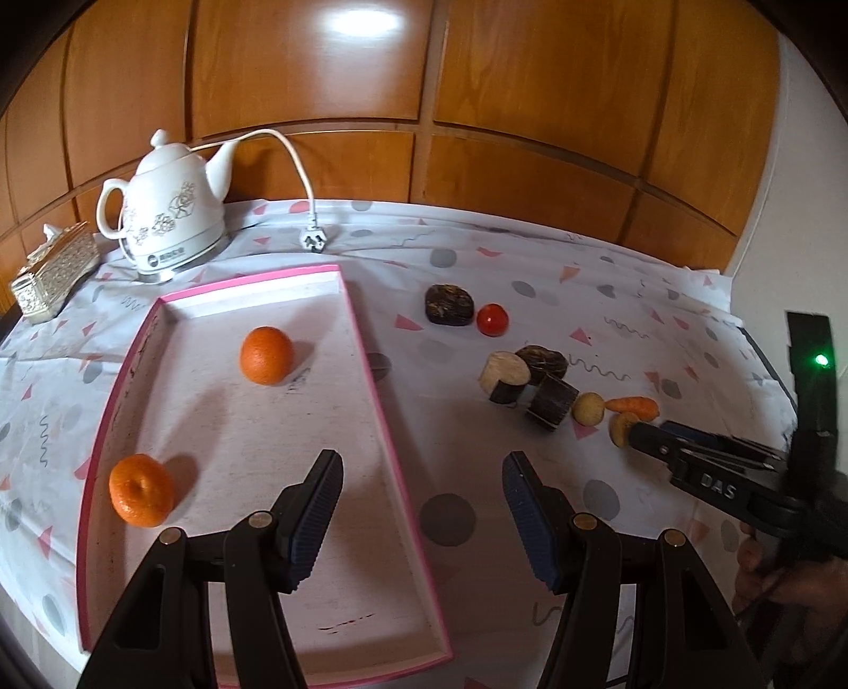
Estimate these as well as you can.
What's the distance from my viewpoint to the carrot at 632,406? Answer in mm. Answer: 224
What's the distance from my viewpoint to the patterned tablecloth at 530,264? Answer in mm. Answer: 356
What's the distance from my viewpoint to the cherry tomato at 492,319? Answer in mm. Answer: 272
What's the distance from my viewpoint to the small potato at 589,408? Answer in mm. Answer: 210
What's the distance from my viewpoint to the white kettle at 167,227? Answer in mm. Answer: 269
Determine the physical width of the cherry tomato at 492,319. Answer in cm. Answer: 3.0
